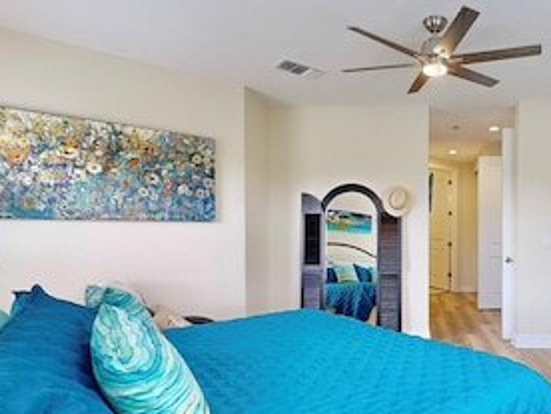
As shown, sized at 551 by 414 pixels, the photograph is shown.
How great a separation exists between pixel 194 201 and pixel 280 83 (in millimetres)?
1227

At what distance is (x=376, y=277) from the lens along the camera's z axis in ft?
14.4

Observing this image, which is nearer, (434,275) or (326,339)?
(326,339)

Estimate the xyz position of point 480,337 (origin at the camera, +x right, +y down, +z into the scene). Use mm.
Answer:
(2226, 1424, 4319)

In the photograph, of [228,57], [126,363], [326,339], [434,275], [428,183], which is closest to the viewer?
[126,363]

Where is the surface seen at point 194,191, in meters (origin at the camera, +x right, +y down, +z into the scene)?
(-0.56, -0.11, 3.93)

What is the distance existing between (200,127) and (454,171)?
4.73 meters

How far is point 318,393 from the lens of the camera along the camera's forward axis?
1500mm

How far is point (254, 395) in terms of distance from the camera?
1.55 m

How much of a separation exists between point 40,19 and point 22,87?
1.56 ft

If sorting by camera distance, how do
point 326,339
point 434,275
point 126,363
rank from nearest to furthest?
point 126,363, point 326,339, point 434,275

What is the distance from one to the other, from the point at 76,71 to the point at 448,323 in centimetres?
436

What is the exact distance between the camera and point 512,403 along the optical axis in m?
1.31

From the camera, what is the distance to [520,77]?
3.27 m

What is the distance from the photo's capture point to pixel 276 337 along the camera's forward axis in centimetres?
224

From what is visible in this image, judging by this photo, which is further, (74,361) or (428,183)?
(428,183)

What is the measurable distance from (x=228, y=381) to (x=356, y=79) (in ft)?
9.12

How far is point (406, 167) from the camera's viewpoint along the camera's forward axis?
4.36 meters

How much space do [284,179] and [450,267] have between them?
393 centimetres

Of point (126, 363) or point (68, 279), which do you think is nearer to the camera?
point (126, 363)

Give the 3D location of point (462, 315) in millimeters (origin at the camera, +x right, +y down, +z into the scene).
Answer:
(2514, 1459, 5416)

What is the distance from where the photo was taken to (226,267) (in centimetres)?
404

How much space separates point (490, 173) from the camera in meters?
5.86
